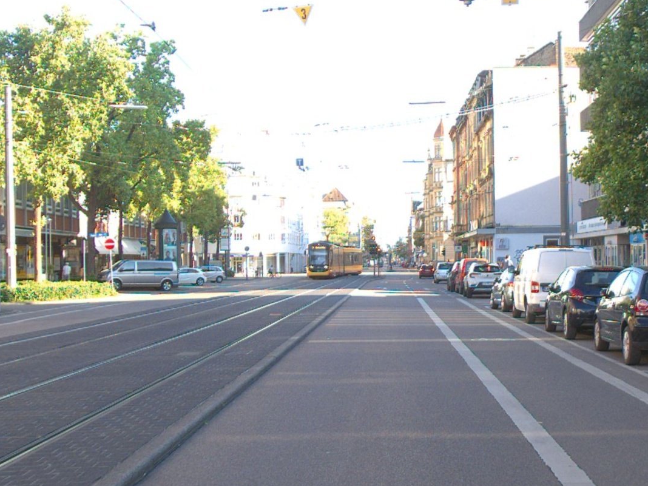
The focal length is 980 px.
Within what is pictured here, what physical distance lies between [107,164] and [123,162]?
1552 mm

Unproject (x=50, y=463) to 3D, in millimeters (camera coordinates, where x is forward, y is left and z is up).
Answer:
(8045, 2171, -1679)

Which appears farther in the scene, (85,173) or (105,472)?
(85,173)

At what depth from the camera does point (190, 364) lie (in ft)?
50.6

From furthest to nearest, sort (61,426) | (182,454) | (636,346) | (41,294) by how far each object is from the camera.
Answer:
(41,294) > (636,346) > (61,426) > (182,454)

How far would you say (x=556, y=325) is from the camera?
22256 mm

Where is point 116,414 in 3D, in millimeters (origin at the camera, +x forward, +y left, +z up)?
(10739, 2218, -1754)

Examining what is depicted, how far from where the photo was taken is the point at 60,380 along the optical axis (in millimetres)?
13857

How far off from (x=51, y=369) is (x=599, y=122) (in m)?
21.3

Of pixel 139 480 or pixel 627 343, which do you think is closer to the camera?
pixel 139 480

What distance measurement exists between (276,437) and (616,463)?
3179 mm

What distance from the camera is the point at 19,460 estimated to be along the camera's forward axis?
27.0ft

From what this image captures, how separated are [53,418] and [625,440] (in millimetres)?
5779

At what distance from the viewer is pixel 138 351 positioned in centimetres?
1801

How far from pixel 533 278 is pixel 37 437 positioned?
696 inches

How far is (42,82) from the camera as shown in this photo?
56.4 metres

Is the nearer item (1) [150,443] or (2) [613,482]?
(2) [613,482]

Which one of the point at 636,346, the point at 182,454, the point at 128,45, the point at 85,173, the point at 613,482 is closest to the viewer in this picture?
the point at 613,482

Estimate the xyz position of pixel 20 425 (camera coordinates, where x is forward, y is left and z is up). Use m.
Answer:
(10.07, 3.01, -1.73)

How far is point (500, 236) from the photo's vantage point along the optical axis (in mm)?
74464

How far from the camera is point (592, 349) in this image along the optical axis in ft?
57.2

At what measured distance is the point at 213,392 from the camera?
38.7 ft

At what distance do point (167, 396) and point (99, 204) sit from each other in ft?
191
